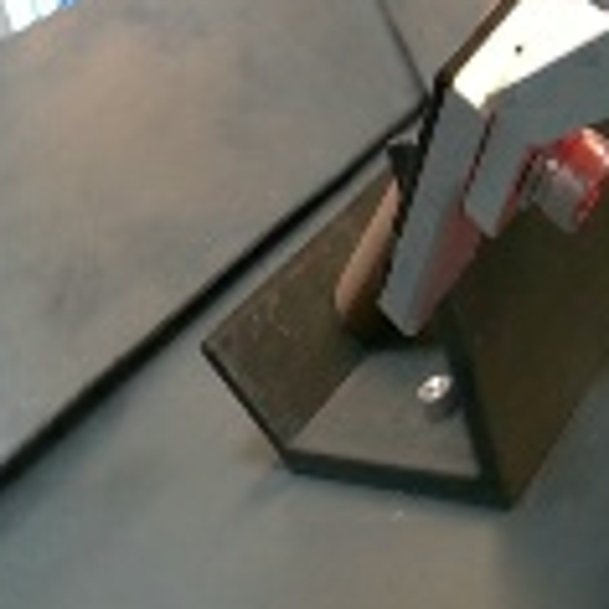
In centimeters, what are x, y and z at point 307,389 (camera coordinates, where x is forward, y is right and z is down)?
(27.8, 0.0, 2.1)

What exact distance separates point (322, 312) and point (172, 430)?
0.078 meters

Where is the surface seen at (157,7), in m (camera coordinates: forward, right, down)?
(0.541, -0.101, -0.154)

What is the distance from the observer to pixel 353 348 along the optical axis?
0.962 ft

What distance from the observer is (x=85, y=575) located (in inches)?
10.57

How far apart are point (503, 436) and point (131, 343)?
0.229 metres

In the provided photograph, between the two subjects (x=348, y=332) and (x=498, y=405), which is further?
(x=348, y=332)

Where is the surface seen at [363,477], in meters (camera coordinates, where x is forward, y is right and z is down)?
(0.245, 0.016, 0.038)

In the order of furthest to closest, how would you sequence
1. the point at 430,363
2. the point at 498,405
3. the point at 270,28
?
the point at 270,28 > the point at 430,363 > the point at 498,405

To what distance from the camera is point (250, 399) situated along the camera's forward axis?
26.9 centimetres

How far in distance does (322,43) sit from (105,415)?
28.1 centimetres

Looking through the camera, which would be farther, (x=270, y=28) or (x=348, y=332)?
(x=270, y=28)

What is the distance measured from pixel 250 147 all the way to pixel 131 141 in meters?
0.073

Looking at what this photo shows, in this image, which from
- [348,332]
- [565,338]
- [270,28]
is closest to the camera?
[565,338]

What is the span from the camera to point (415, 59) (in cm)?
56.6

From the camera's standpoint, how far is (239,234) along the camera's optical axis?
0.455 m

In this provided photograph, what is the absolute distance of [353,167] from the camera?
20.21 inches

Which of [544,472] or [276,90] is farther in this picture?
[276,90]

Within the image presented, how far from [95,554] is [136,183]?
0.700 feet

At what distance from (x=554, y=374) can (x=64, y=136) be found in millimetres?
321

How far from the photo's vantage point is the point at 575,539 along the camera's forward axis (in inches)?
7.76

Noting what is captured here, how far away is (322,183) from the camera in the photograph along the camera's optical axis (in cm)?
49.2

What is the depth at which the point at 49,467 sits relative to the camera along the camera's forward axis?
0.353m
